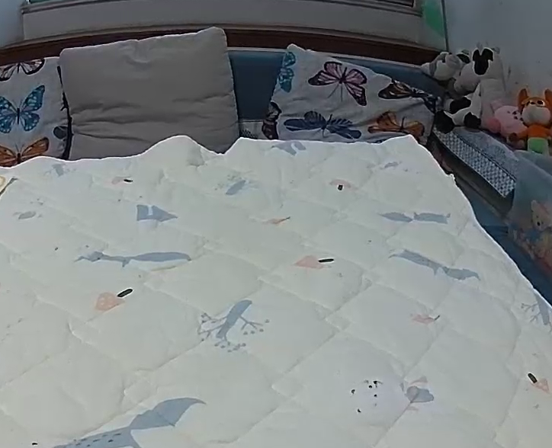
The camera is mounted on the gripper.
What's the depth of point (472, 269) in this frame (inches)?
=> 17.5 inches.
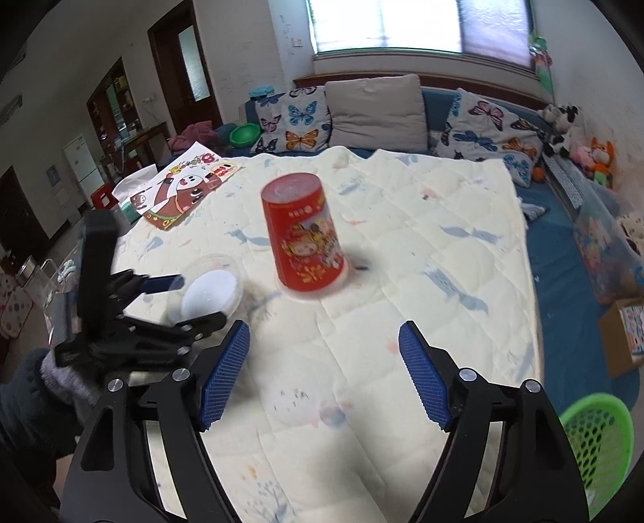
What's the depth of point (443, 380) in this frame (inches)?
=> 2.7 inches.
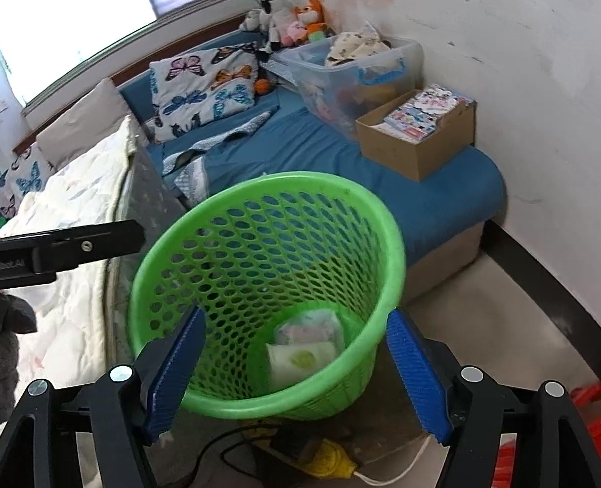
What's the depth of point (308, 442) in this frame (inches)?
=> 11.7 inches.
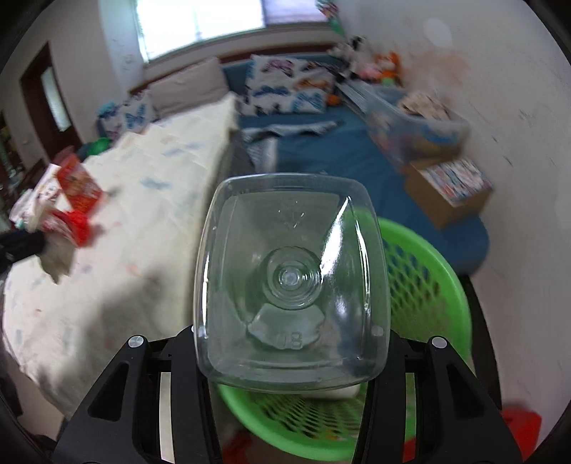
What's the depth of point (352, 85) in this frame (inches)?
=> 43.9 inches.
